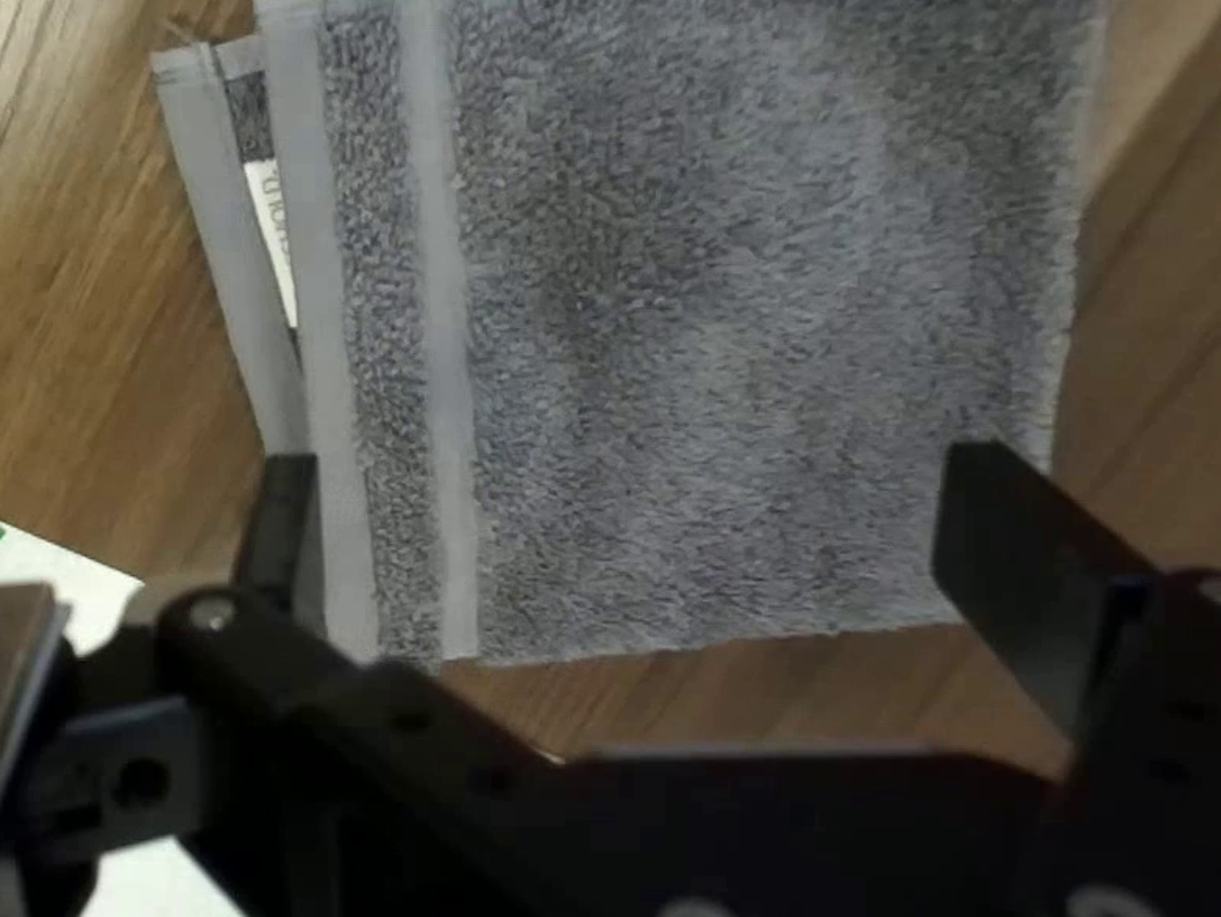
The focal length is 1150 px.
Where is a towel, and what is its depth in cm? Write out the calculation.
Position in the image: (679, 158)
Endpoints: (300, 328), (1072, 252)
Size in pixels = √((1072 - 300)² + (328 - 252)²) = 776 px
Physical size ≈ 16.6 cm
Distance from the camera = focal length · physical size / size in pixels = 1150 · 16.6 / 776 = 24.6 cm
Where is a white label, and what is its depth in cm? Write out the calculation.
Position in the image: (263, 174)
Endpoints: (259, 161), (292, 326)
Size in pixels = √((292 - 259)² + (326 - 161)²) = 168 px
Physical size ≈ 4.0 cm
Distance from the camera = focal length · physical size / size in pixels = 1150 · 4.0 / 168 = 27.4 cm
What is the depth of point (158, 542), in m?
0.30
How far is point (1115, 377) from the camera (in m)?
0.29
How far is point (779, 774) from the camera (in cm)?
9.3
